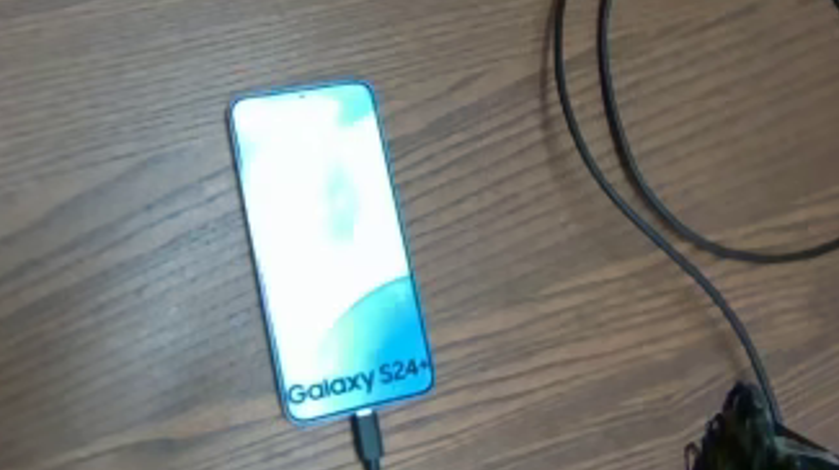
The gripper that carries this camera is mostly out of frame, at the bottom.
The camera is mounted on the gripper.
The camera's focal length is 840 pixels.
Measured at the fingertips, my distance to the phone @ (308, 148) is 32 cm.
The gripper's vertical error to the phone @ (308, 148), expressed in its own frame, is 11 cm down.
